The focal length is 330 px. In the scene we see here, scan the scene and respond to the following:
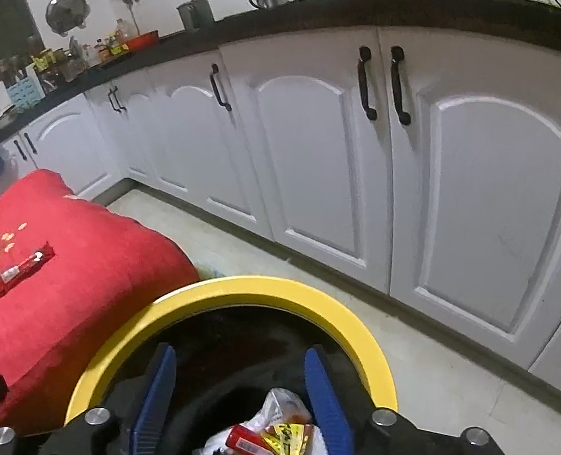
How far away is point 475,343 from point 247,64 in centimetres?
82.8

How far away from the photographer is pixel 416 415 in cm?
59.0

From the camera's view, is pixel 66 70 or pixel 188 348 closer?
pixel 188 348

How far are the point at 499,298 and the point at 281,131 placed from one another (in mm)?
565

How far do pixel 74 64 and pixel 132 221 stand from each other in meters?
2.060

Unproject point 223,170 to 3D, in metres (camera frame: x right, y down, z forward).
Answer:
(-0.171, -0.176, 0.992)

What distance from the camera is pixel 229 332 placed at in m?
0.332

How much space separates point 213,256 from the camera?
3.893 ft

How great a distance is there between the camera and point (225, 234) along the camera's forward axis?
1271mm

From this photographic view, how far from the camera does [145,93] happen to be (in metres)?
1.040

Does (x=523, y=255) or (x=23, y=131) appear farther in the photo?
(x=23, y=131)

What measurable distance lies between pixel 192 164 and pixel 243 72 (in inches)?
20.60

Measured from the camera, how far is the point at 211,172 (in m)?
1.053

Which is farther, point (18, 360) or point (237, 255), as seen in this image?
point (237, 255)

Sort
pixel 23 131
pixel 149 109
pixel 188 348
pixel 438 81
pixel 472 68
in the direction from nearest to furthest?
pixel 188 348 < pixel 472 68 < pixel 438 81 < pixel 149 109 < pixel 23 131

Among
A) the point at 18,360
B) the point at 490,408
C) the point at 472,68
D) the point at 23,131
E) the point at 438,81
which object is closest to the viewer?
the point at 18,360

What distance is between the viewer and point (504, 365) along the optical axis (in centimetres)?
60.4

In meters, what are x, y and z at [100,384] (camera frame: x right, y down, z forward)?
(-0.164, 0.142, 0.245)

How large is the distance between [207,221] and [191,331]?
3.548 feet

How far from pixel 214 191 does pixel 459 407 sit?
0.977m

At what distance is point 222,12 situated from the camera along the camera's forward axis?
1.248 metres

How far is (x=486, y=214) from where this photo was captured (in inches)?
18.31

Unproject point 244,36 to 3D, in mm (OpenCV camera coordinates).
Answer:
(-60, -394, 593)
